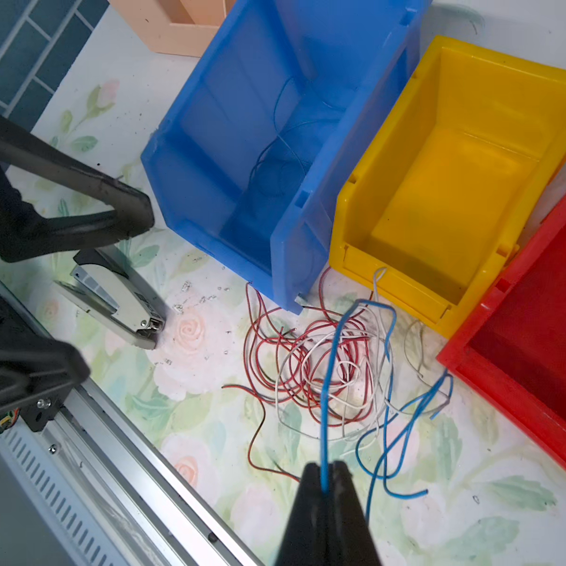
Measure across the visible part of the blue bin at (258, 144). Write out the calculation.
Actual size ~ 15.4 cm
Edge pixels: (189, 77), (361, 156)
Size in the image = sqrt((361 - 189)**2 + (156 - 77)**2) = 189 px
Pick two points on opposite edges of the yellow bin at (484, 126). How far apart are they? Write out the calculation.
Actual size ~ 11.6 cm
Edge pixels: (384, 123), (530, 212)
Size in the image = sqrt((530 - 384)**2 + (212 - 123)**2) = 171 px
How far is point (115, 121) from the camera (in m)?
0.44
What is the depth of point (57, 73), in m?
0.53
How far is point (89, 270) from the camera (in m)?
0.36
